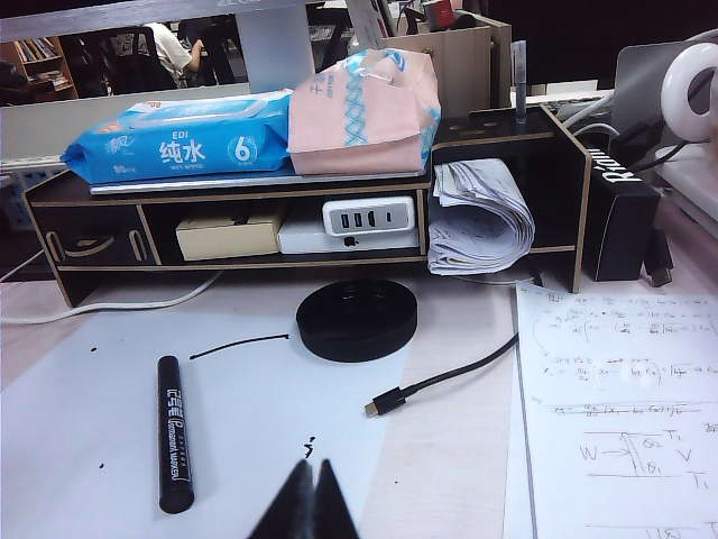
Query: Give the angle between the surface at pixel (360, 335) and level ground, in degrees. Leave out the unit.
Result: 12
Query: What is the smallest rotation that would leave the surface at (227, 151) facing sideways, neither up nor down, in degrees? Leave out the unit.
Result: 7
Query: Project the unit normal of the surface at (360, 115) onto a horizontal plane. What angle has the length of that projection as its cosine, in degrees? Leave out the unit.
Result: 51
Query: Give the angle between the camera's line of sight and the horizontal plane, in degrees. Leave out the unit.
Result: 28
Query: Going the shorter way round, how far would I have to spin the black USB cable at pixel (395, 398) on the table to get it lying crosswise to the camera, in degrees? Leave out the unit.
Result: 27
